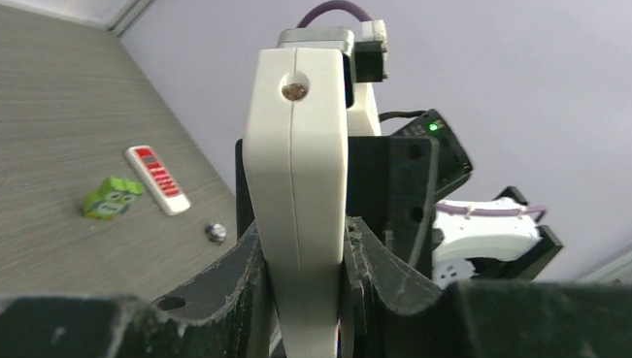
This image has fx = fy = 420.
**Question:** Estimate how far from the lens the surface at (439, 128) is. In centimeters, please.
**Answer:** 29.6 cm

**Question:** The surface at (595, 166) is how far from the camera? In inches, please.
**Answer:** 29.8 in

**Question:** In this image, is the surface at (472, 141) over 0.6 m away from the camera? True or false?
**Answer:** true

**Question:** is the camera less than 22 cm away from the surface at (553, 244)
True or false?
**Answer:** false

